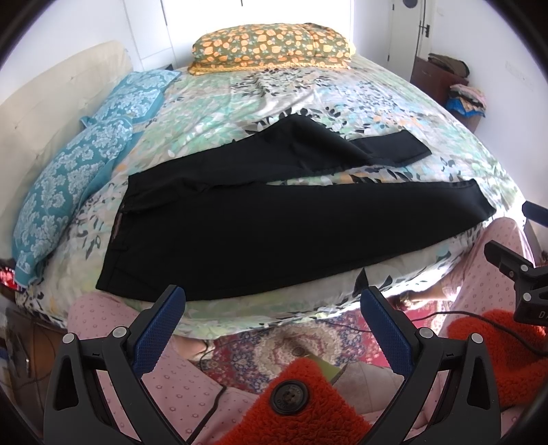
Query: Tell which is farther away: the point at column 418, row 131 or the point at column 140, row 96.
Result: the point at column 140, row 96
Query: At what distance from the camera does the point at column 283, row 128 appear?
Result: 0.467 meters
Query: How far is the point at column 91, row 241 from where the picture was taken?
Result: 0.395 meters
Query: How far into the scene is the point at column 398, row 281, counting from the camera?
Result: 0.317 meters
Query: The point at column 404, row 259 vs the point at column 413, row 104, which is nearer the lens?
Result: the point at column 404, row 259
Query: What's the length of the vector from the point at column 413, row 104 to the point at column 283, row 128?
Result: 0.704 meters
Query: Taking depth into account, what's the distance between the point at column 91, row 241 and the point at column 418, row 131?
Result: 1.047 meters
